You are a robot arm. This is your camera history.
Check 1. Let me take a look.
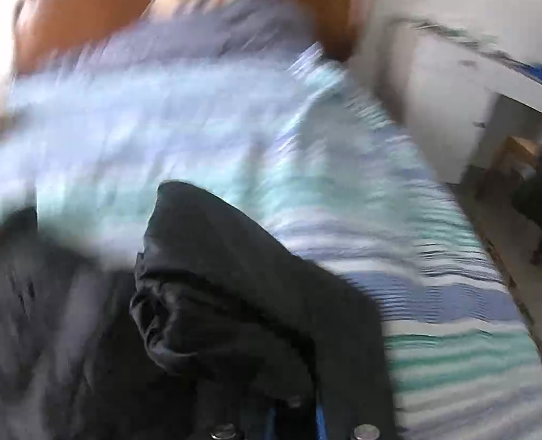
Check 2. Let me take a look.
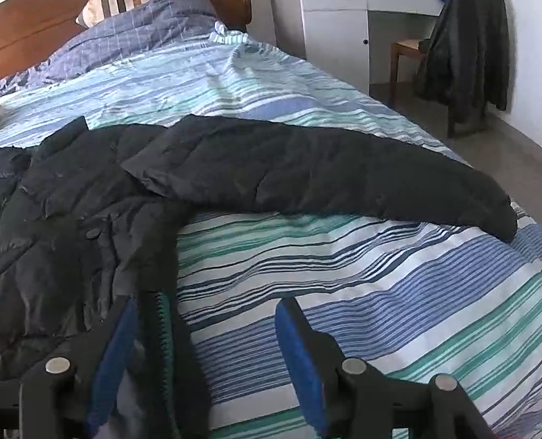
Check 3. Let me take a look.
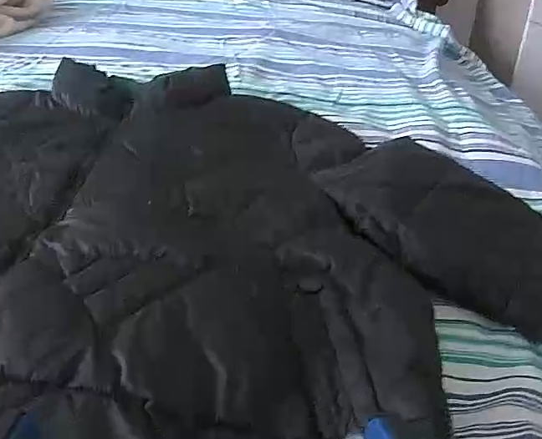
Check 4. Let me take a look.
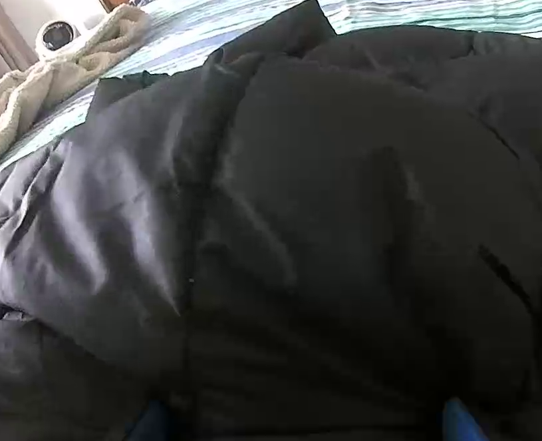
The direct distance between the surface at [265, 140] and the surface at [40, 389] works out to 10.4 centimetres.
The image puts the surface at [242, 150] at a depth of 10.9 centimetres.
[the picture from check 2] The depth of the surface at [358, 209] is 31.4 centimetres.
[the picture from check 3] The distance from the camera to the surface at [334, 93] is 73.3 centimetres.
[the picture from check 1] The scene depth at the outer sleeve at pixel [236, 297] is 10.9 centimetres.
